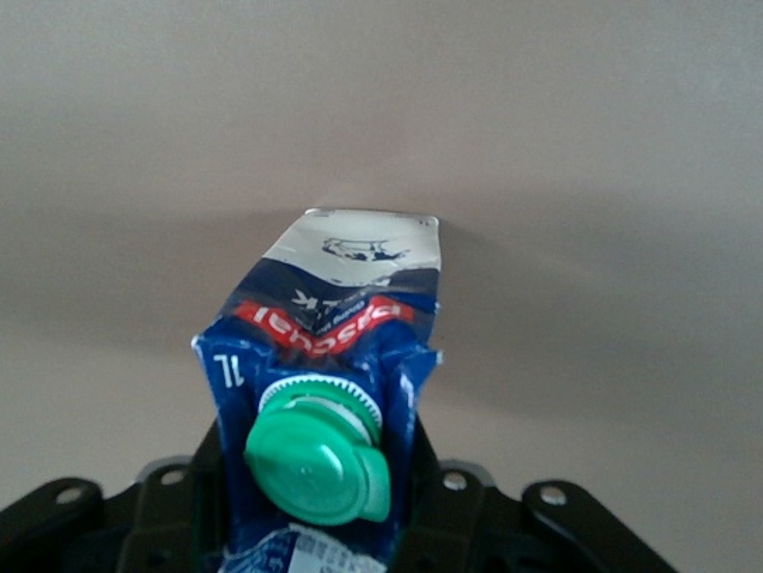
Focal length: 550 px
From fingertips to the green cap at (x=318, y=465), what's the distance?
4.1 centimetres
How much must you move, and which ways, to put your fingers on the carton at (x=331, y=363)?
right: 0.3 centimetres / up: 3.0 centimetres / back: 2.2 centimetres
